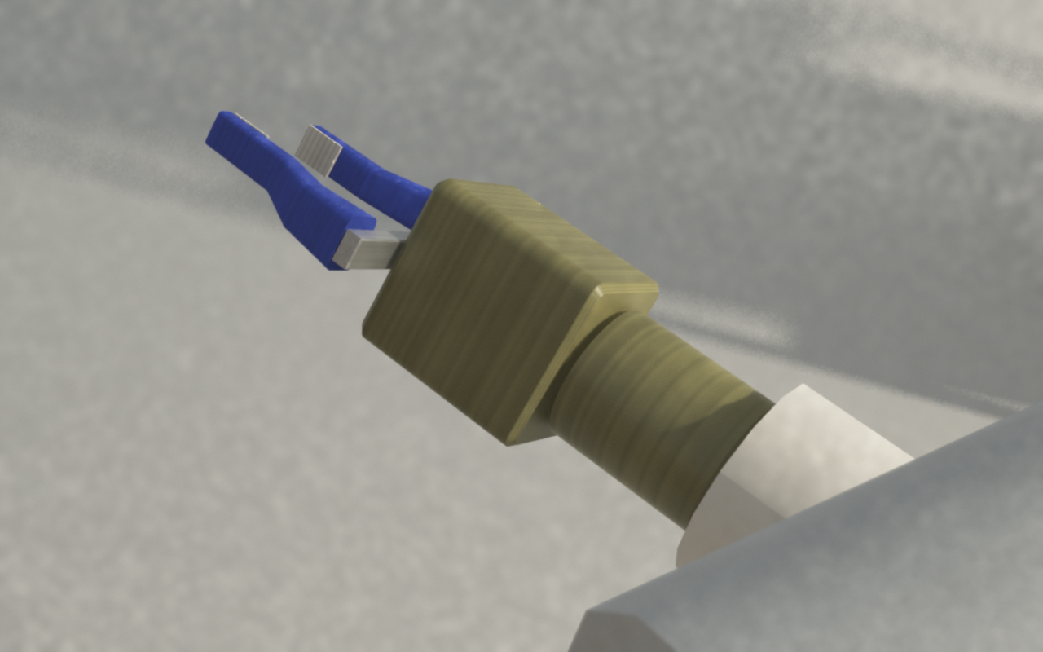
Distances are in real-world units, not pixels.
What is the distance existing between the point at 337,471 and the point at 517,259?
15.80 inches

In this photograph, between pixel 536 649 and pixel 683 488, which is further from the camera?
pixel 536 649

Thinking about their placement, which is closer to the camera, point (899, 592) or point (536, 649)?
point (899, 592)

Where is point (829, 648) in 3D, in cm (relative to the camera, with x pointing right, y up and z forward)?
(3.8, -4.0, 17.6)

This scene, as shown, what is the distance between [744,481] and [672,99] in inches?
26.94

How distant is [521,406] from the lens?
0.401m

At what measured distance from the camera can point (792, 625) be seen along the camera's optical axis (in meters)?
0.180

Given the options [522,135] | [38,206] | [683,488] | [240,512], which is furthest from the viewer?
[522,135]

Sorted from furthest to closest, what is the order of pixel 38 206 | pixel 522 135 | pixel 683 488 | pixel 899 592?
pixel 522 135 > pixel 38 206 > pixel 683 488 > pixel 899 592

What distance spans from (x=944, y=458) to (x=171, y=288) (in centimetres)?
71.5

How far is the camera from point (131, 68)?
3.390ft

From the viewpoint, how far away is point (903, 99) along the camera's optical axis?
1.025 meters

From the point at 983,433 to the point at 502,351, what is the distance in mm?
194

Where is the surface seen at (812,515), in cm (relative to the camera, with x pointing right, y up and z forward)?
(4.3, -2.8, 21.1)

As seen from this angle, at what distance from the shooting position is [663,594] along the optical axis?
0.639ft

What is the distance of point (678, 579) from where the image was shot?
20.2 centimetres

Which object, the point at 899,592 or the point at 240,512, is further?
the point at 240,512

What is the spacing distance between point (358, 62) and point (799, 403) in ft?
2.372

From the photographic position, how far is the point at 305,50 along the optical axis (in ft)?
3.455

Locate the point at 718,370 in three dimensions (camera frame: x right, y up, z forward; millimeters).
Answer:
(54, -12, 398)

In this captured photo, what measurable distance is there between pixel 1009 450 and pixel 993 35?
0.950 metres

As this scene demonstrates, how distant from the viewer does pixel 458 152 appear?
0.972m

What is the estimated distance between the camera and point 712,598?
0.188 m
